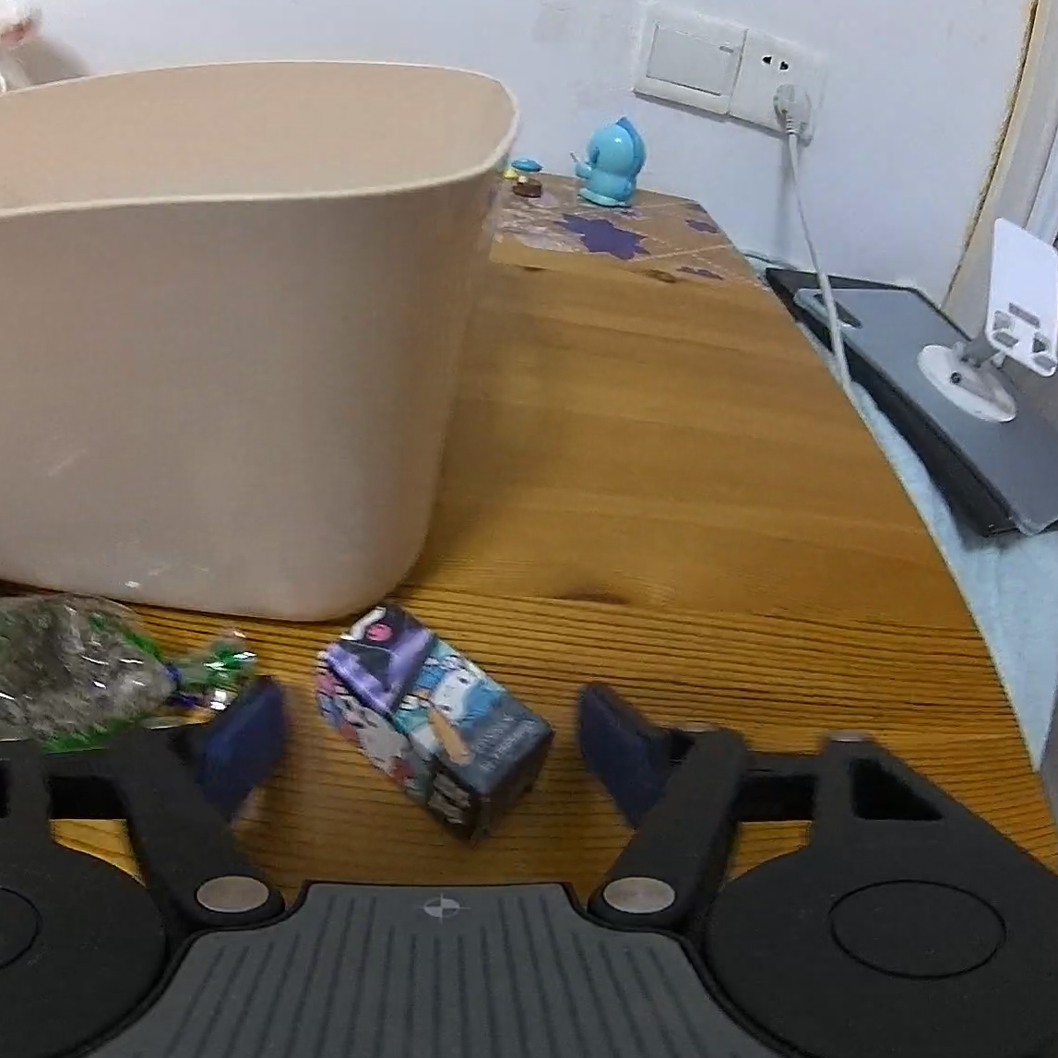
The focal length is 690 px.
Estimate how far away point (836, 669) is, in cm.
18.9
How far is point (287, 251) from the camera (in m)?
0.099
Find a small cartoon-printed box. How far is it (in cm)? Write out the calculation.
Position in the image: (396, 688)
Edge pixels: (336, 639), (520, 794)
Apparent size = √((520 - 336)² + (794 - 639)²) = 241 px
Physical size ≈ 5.5 cm
Distance from the camera = focal length · physical size / apparent size = 690 · 5.5 / 241 = 15.7 cm
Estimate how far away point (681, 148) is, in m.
0.516
